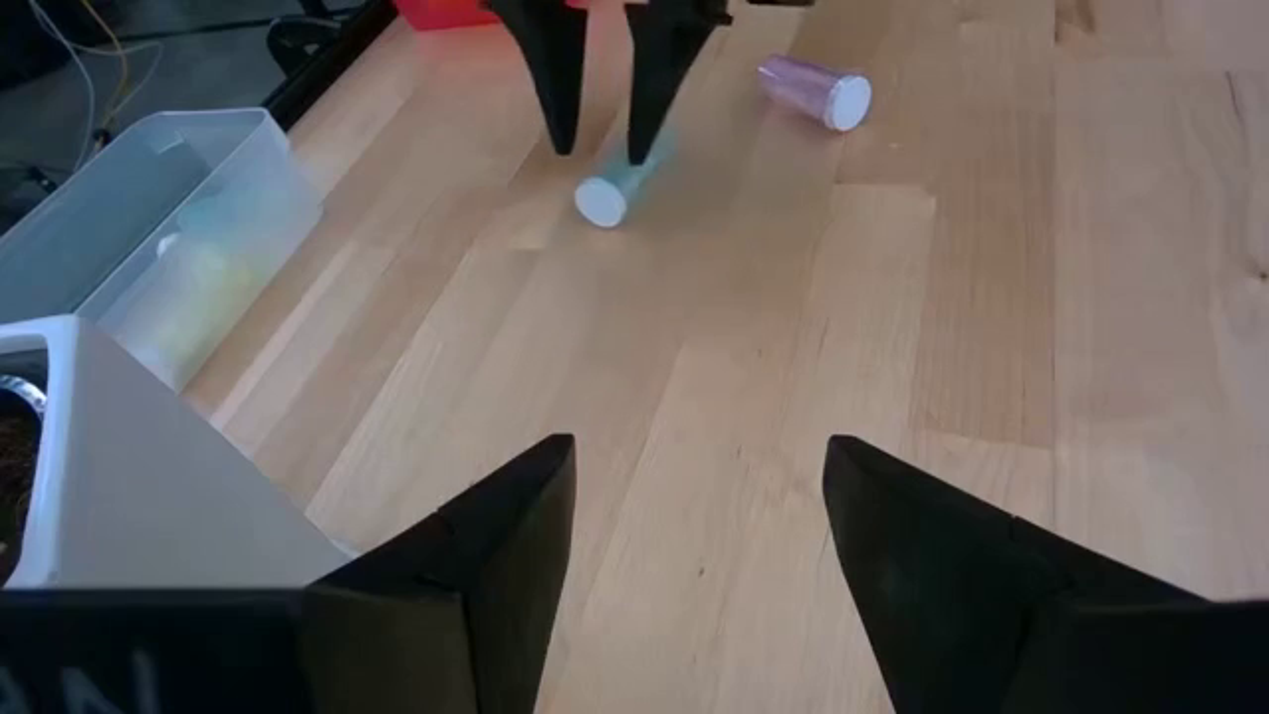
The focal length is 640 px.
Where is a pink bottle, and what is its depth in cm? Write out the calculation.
Position in the image: (829, 96)
Endpoints: (807, 114), (819, 68)
Span in the image = √((819 - 807)² + (114 - 68)²) = 48 px
Real span ≈ 2.4 cm
Depth = focal length · real span / span in the image = 640 · 2.4 / 48 = 32.0 cm
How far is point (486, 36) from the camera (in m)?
0.525
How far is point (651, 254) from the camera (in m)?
0.326
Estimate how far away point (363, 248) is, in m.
0.387
